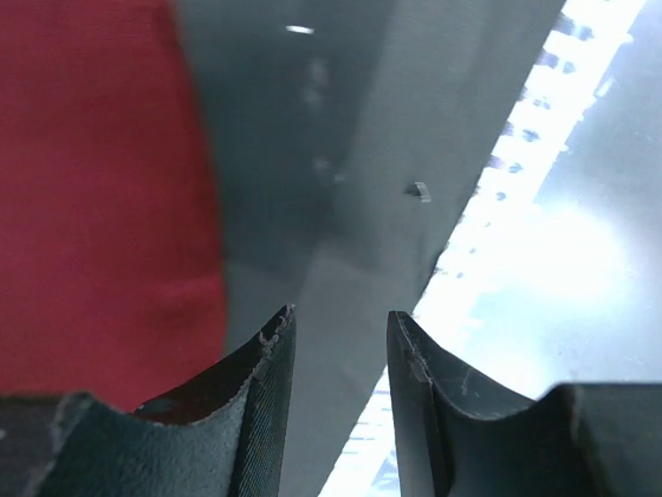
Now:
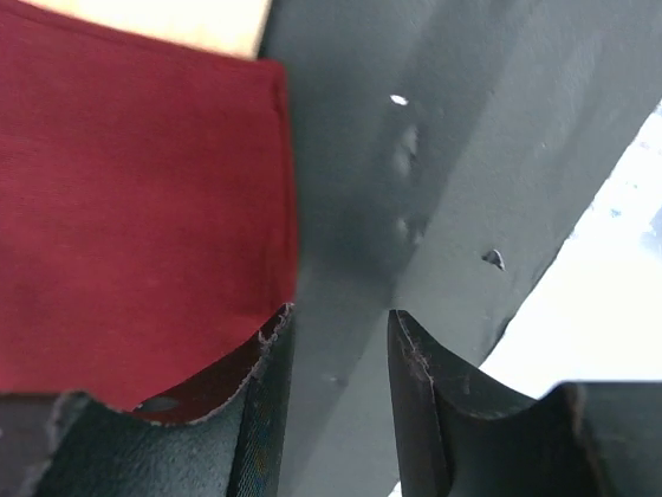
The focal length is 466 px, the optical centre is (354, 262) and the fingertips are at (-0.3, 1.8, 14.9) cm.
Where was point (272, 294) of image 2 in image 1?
[201, 254]
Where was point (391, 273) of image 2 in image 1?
[316, 215]
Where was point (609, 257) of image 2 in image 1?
[528, 180]
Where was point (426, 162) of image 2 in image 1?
[336, 95]
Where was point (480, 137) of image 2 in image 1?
[387, 65]
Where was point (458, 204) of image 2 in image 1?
[375, 137]
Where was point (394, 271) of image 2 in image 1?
[318, 212]
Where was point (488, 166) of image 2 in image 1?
[400, 94]
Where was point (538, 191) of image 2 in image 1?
[452, 117]
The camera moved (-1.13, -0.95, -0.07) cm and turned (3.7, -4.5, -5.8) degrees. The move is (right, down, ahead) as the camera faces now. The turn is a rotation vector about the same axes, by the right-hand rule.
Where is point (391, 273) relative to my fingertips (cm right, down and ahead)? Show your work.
Match in image 1: (316, 215)
Lens distortion: small
Without the rotation = (316, 215) rotated by (-3.7, 4.5, 5.8) degrees = (356, 244)
Disparity in x = 356 − 391 = -35 px
Pixels from centre = 356 − 354 = 2 px
Depth = (focal length × move right − pixels from centre × move ahead) / disparity = (466 × (-1.13) − 2 × (-0.07)) / (-35) = (-526.58 − (-0.14)) / (-35) = -526.44 / (-35) = 15.0 cm
Right of the camera = (x − centre x) × depth / focal length = (391 − 354) × 15.0 / 466 = 1.2 cm
Down from the camera = (y − centre y) × depth / focal length = (273 − 262) × 15.0 / 466 = 0.4 cm
Offset = (right, down, depth) − fingertips = (1.2, 0.4, 15.0) − (-0.3, 1.8, 14.9) = (1.5, -1.4, 0.1) cm
If I closed now, would that point be between the fingertips? maybe
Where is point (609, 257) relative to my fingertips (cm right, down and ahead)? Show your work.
Match in image 1: (528, 180)
Lens distortion: small
Without the rotation = (528, 180) rotated by (-3.7, 4.5, 5.8) degrees = (576, 229)
Disparity in x = 576 − 609 = -33 px
Pixels from centre = 576 − 354 = 222 px
Depth = (focal length × move right − pixels from centre × move ahead) / disparity = (466 × (-1.13) − 222 × (-0.07)) / (-33) = (-526.58 − (-15.54)) / (-33) = -511.04 / (-33) = 15.5 cm
Right of the camera = (x − centre x) × depth / focal length = (609 − 354) × 15.5 / 466 = 8.5 cm
Down from the camera = (y − centre y) × depth / focal length = (257 − 262) × 15.5 / 466 = -0.2 cm
Offset = (right, down, depth) − fingertips = (8.5, -0.2, 15.5) − (-0.3, 1.8, 14.9) = (8.8, -2.0, 0.6) cm
If I closed now, would that point be between the fingertips? no
